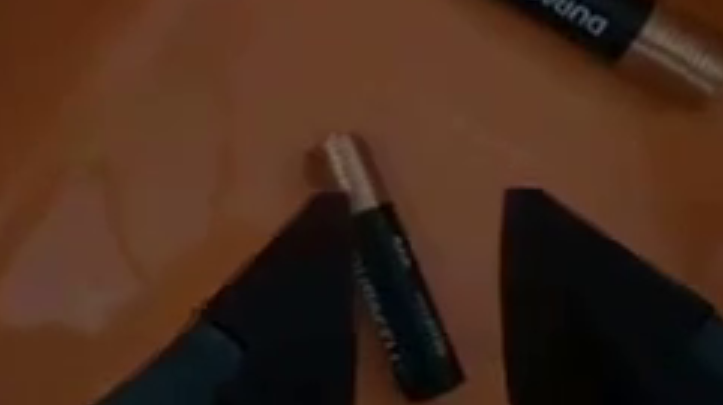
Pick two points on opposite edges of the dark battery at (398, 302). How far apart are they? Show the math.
Physical size: about 4.3 cm
Edges: (334, 139), (437, 398)
Size in the image = sqrt((437 - 334)^2 + (398 - 139)^2) = 279 px
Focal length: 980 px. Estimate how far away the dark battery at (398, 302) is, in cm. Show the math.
Depth = focal length * physical size / size in the image = 980 * 4.3 / 279 = 15.1 cm
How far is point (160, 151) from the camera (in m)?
0.16
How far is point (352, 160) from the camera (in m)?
0.16
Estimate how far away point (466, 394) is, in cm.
15.8
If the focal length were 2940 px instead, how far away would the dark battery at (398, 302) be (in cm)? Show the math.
Depth = focal length * physical size / size in the image = 2940 * 4.3 / 279 = 45.3 cm
